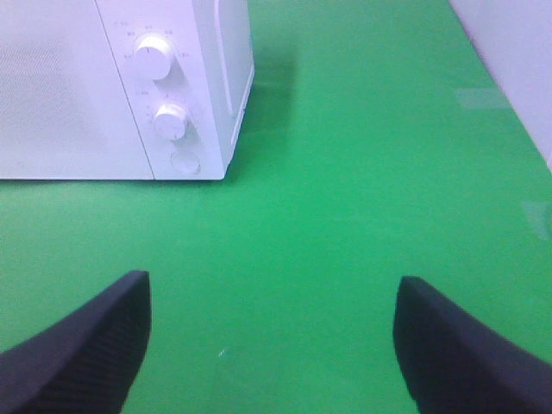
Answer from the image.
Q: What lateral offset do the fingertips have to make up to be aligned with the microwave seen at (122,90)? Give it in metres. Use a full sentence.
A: In the left-right direction, the microwave seen at (122,90) is displaced from the claw by 0.158 m left.
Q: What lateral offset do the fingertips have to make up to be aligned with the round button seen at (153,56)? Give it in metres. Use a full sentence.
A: In the left-right direction, the round button seen at (153,56) is displaced from the claw by 0.111 m left.
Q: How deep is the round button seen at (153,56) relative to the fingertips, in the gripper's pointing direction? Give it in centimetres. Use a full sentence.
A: The fingertips would draw level with the round button seen at (153,56) after a forward move of 33.9 cm.
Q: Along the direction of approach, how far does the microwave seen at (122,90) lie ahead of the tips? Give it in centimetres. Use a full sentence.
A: In the pointing direction, the distance still to close between the jaws and the microwave seen at (122,90) is 37.5 cm.
